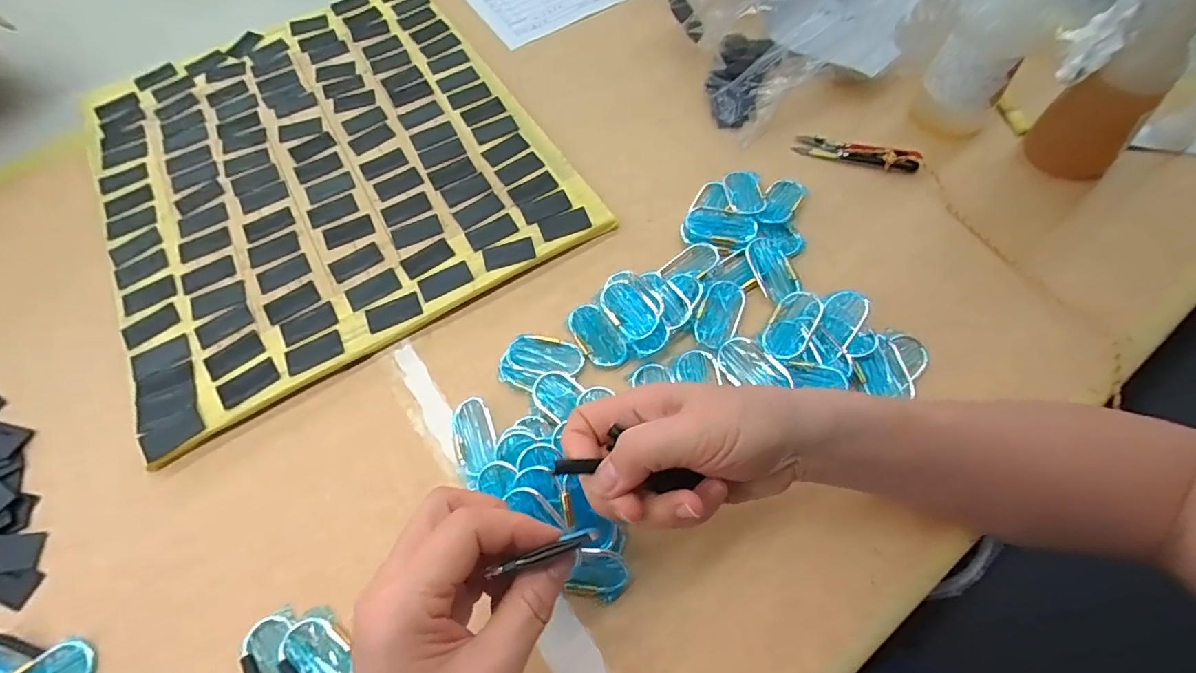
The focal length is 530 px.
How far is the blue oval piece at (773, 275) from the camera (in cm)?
41.6
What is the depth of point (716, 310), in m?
0.40
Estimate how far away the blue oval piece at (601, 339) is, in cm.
40.2
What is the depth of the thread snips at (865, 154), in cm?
47.0
